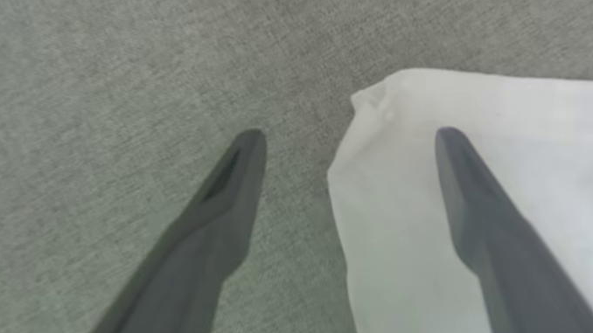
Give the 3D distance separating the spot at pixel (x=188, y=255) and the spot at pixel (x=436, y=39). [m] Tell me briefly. That's roughly 0.086 m.
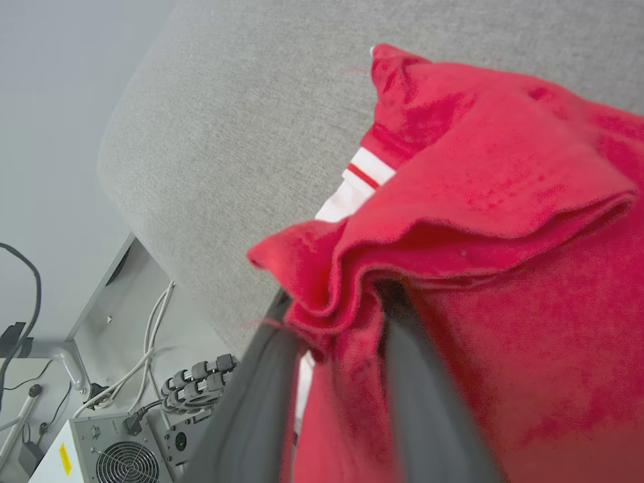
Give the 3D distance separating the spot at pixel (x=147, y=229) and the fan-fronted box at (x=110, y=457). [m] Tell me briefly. That's roughly 0.561 m.
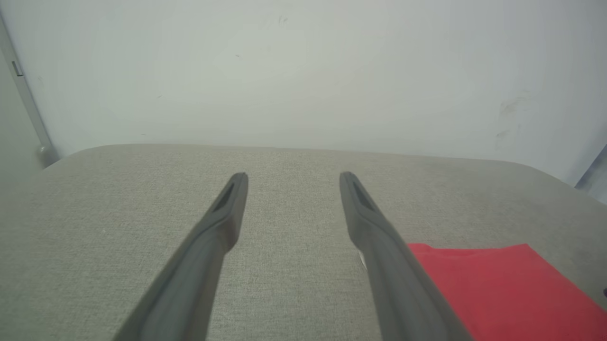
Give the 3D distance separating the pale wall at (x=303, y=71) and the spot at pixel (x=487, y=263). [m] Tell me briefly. That's roughly 0.540 m.
